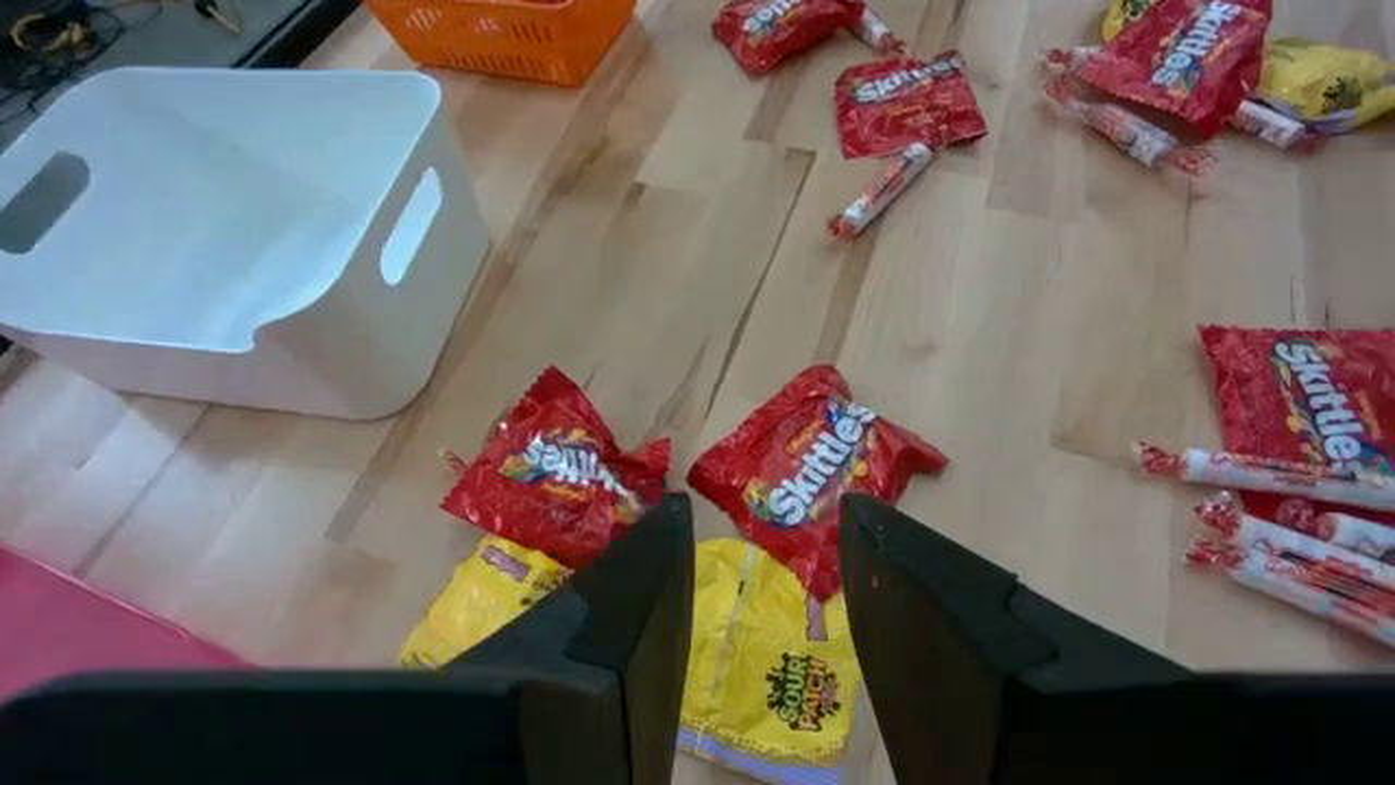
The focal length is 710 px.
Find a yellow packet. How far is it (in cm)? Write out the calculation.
Location: (506, 576)
Opposite edges: (399, 653), (533, 552)
Apparent size = √((533 - 399)² + (653 - 552)²) = 168 px
Real size ≈ 5.9 cm
Distance from the camera = focal length · real size / apparent size = 710 · 5.9 / 168 = 24.9 cm
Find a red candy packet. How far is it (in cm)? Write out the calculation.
Location: (811, 450)
Opposite edges: (754, 539), (868, 410)
Apparent size = √((868 - 754)² + (539 - 410)²) = 172 px
Real size ≈ 6.6 cm
Distance from the camera = focal length · real size / apparent size = 710 · 6.6 / 172 = 27.2 cm
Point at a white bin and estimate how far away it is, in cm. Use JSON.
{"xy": [245, 238], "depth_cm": 37.0}
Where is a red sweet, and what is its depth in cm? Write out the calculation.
Location: (903, 97)
Opposite edges: (838, 112), (974, 96)
Apparent size = √((974 - 838)² + (112 - 96)²) = 137 px
Real size ≈ 7.0 cm
Distance from the camera = focal length · real size / apparent size = 710 · 7.0 / 137 = 36.3 cm
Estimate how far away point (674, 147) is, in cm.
38.6
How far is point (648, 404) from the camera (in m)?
0.300
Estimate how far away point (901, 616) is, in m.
0.080
